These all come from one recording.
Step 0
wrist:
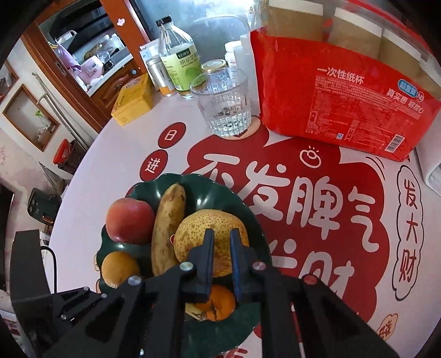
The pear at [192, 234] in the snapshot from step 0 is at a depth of 13.7 cm.
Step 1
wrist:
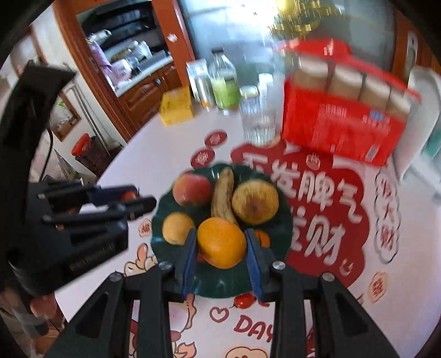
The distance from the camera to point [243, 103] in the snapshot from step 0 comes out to 21.7 cm.
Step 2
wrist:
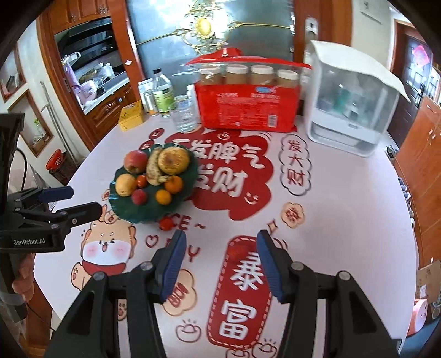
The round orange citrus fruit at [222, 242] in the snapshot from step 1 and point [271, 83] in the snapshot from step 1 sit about 39.1 cm from each other.
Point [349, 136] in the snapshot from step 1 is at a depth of 25.2 cm.
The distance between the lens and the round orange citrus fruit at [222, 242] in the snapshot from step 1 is 9.7 cm.
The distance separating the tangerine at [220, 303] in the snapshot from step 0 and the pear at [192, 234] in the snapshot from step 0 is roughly 7.1 cm.
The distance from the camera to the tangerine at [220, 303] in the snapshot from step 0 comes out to 12.9 cm.
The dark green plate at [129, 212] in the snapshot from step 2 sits 33.5 cm from the camera.
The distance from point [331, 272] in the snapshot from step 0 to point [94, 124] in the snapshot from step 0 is 132.8 cm.
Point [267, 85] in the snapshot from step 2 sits 35.1 cm from the camera.
